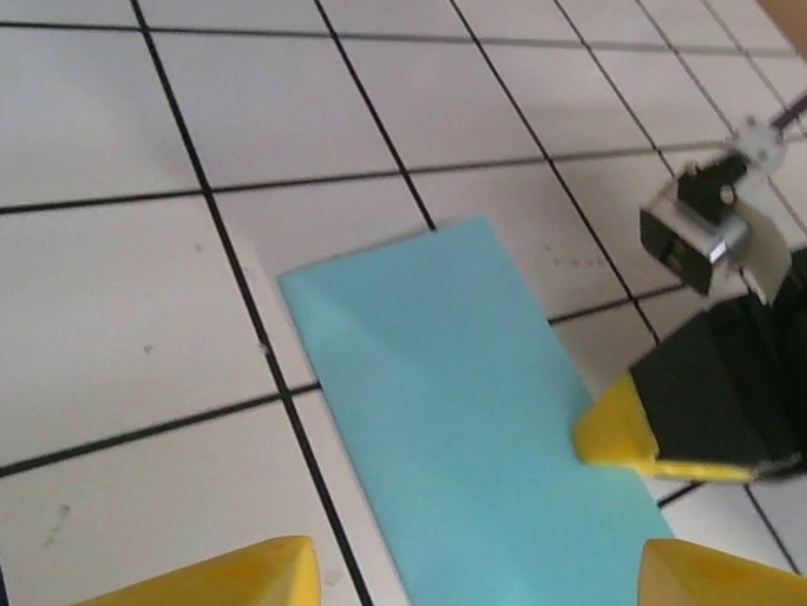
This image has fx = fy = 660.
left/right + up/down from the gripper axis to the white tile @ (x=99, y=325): The in-plane displacement from the gripper axis to the white tile @ (x=99, y=325) amounts to 13.6 cm to the left and 3.2 cm down.
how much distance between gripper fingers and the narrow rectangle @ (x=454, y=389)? Around 19.5 cm to the narrow rectangle @ (x=454, y=389).
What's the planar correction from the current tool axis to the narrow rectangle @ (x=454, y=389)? Move 0.8 cm to the left and 7.9 cm down.
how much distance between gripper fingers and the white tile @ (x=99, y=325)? Around 20.1 cm to the white tile @ (x=99, y=325).
